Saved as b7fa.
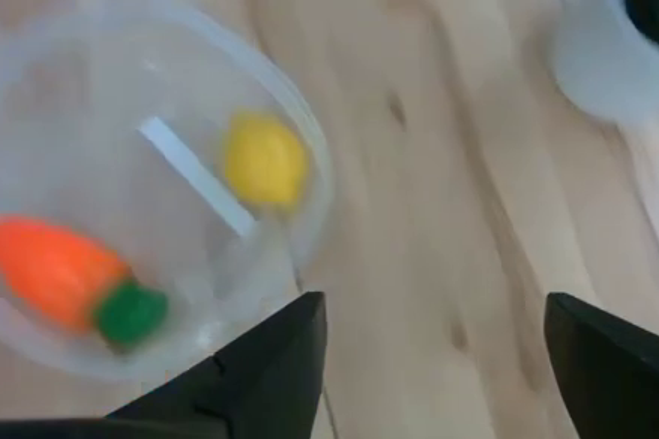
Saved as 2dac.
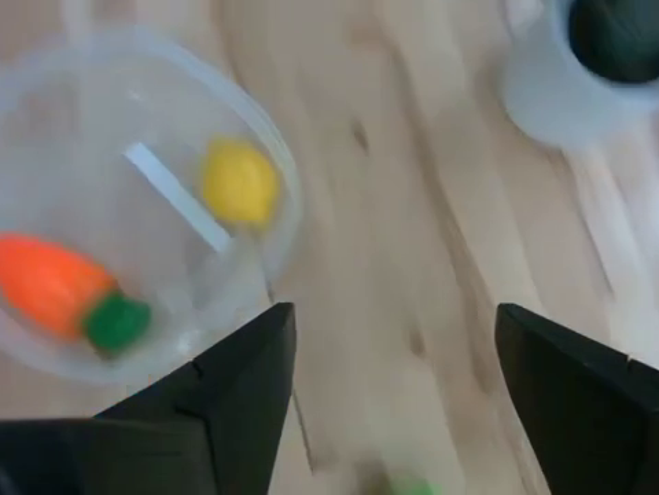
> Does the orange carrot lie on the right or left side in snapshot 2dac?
left
